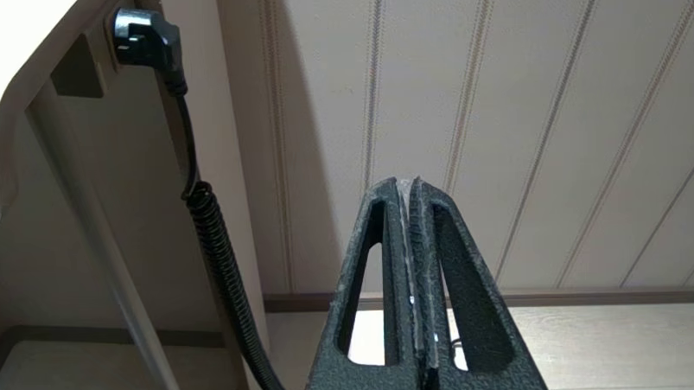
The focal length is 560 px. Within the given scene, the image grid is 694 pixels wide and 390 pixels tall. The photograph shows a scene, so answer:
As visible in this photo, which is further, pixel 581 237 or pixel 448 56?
pixel 581 237

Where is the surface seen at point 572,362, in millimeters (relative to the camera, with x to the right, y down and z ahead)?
(386, 286, 924)

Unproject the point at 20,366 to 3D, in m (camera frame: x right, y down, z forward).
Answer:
(-0.625, 0.328, 1.059)

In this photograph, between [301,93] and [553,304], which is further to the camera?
[553,304]

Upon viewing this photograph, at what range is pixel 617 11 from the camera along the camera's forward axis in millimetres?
636

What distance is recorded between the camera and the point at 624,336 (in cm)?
95.1

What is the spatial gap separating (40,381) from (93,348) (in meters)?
0.107

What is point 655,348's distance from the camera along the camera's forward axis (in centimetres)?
93.7

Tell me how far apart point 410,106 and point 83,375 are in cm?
79.7

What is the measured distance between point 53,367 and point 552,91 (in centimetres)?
101.3

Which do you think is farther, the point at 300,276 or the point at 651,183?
the point at 300,276

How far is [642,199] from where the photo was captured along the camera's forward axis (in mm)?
841

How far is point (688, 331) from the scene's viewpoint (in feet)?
3.136

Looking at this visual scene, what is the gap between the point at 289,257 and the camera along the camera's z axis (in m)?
0.959

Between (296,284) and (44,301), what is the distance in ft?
1.529

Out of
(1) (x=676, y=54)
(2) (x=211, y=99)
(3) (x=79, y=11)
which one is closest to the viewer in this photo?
(3) (x=79, y=11)

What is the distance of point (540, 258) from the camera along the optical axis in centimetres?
94.6

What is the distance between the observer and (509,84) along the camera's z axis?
0.708 m

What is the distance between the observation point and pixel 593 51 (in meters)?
0.673

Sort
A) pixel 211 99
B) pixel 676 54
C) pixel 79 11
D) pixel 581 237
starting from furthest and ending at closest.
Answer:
pixel 581 237
pixel 676 54
pixel 211 99
pixel 79 11

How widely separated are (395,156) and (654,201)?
0.413 meters

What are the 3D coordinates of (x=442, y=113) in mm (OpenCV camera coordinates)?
(128, -108, 743)

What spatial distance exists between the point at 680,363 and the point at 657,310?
10.4 centimetres
